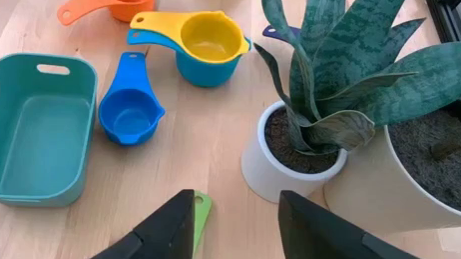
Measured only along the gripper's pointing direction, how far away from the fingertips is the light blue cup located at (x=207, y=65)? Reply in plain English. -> 30.1 cm forward.
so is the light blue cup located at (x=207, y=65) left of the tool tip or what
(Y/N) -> Y.
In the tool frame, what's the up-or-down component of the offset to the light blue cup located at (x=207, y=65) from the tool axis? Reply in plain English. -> Move 1.9 cm up.
